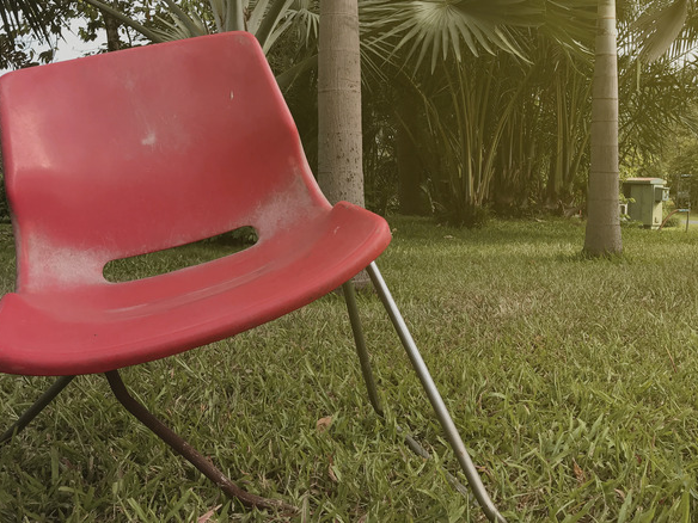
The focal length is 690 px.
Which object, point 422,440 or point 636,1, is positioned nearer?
point 422,440

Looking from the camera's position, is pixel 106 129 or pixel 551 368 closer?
pixel 106 129

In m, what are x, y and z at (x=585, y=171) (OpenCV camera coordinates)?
(4.08, -1.56, 11.75)

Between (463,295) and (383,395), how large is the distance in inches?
63.5

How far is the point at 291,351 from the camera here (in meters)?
2.31

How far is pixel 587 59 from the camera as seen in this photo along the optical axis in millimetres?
5022

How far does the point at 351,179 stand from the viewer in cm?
338

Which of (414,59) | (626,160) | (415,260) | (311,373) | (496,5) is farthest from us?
(626,160)

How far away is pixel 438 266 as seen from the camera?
4.57 metres

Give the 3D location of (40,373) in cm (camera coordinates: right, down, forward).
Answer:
(-38, 14, 86)

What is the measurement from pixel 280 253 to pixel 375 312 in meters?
1.48

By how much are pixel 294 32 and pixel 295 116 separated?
82cm

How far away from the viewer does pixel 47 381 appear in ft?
6.82

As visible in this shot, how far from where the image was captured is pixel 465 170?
846 cm

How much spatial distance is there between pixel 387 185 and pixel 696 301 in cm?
1009

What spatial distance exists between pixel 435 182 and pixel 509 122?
1360mm

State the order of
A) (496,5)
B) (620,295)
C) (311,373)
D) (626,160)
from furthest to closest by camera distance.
(626,160) > (496,5) > (620,295) > (311,373)

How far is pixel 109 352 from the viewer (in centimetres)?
87

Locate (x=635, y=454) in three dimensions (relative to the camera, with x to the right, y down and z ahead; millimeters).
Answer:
(605, 408, 1433)

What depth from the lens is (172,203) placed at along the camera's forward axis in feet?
5.72

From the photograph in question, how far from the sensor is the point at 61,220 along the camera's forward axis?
61.3 inches

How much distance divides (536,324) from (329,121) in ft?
4.73

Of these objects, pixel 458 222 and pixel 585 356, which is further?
pixel 458 222
